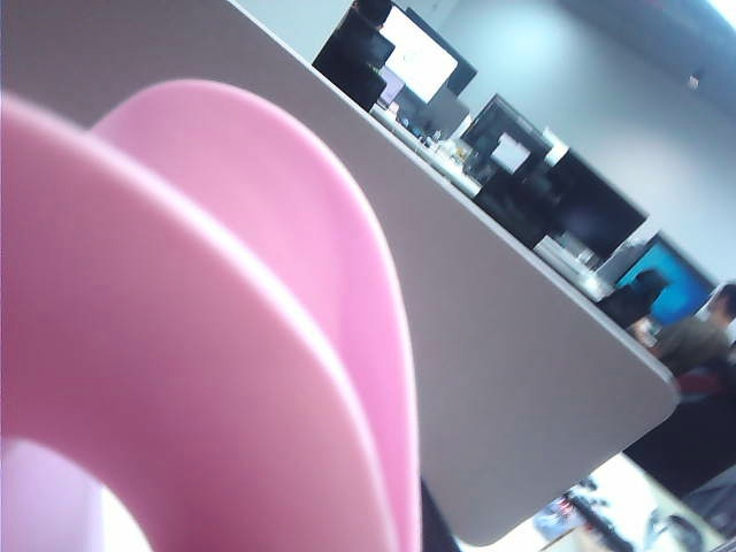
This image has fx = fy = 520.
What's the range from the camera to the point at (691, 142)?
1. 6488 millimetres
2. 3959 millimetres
2. 3959 millimetres

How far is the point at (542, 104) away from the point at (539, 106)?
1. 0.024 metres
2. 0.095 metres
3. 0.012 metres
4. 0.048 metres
1. 0.024 metres

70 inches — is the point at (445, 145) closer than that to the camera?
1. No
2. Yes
1. No

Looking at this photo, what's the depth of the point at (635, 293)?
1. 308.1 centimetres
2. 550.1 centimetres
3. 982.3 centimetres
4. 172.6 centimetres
1. 308.1 centimetres

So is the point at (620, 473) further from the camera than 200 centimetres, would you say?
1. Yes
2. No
2. No

